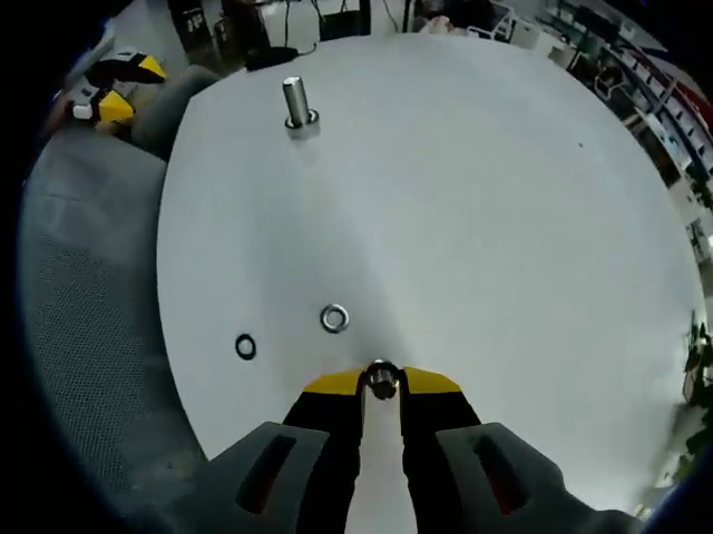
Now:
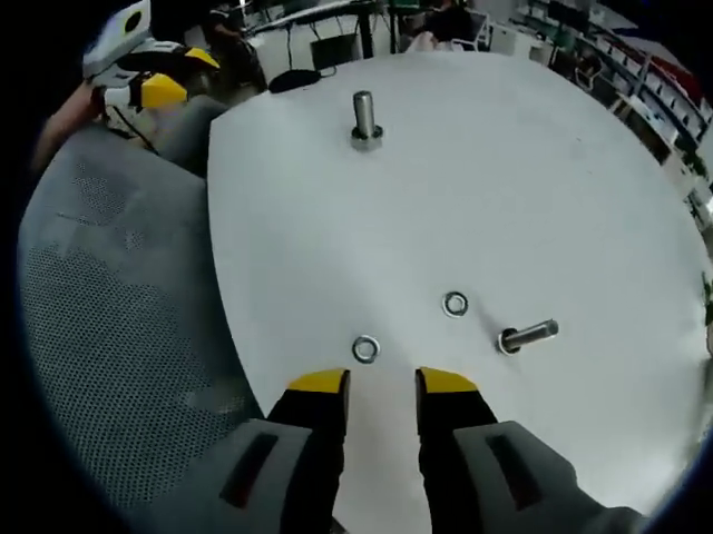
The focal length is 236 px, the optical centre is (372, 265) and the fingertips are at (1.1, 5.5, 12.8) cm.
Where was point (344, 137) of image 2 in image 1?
[282, 122]
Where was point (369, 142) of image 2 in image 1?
[302, 130]
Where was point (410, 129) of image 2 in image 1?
[357, 114]
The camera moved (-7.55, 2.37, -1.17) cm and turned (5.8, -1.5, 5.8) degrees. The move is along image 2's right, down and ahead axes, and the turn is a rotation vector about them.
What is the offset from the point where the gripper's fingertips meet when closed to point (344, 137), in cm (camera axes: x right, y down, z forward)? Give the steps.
Same point in image 1: (282, 122)
Lens distortion: too large to triangulate
Estimated depth ≈ 25.6 cm
Right of the camera ≈ -3.3 cm
Down from the camera ≈ -15.7 cm
Offset = (right, down, depth) − fingertips = (-3.3, -15.7, 25.6) − (1.1, 5.5, 12.8) = (-4.4, -21.2, 12.8) cm
Would the fingertips close on that exact spot? no
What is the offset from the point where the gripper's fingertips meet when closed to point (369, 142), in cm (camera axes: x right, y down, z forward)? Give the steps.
Same point in image 1: (302, 130)
Lens distortion: too large to triangulate
Estimated depth ≈ 22.9 cm
Right of the camera ≈ -0.3 cm
Down from the camera ≈ -13.2 cm
Offset = (right, down, depth) − fingertips = (-0.3, -13.2, 22.9) − (1.1, 5.5, 12.8) = (-1.4, -18.7, 10.1) cm
Would the fingertips close on that exact spot? no
